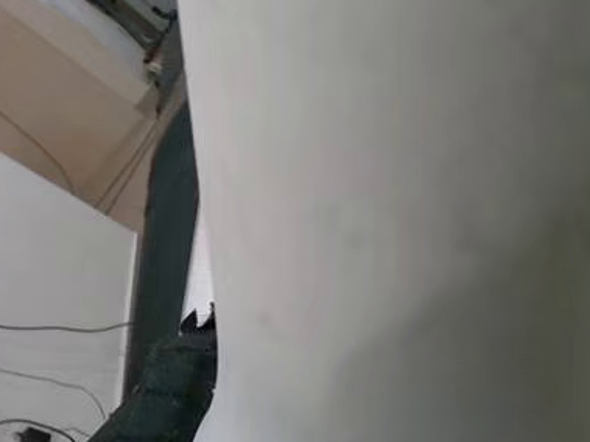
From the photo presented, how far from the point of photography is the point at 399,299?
0.178ft

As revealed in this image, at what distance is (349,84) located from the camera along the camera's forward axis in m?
0.05

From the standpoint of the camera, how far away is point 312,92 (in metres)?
0.05

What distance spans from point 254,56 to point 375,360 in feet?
0.09

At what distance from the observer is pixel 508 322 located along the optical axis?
5.3cm

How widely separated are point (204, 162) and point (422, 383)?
30mm

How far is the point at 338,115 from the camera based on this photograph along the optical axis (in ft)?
0.17

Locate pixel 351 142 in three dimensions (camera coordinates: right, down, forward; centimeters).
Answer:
(0.5, -0.6, 5.2)

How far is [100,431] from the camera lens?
0.07 m

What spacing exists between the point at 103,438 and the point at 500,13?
0.06 m

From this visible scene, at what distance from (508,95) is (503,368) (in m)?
0.02

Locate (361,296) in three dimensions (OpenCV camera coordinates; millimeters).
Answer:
(6, 7, 55)

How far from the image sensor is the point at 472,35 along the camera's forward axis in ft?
0.16

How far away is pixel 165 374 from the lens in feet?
0.25

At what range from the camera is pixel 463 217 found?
52 mm

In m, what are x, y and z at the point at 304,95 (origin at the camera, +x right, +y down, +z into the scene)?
(0.001, -0.010, 0.053)
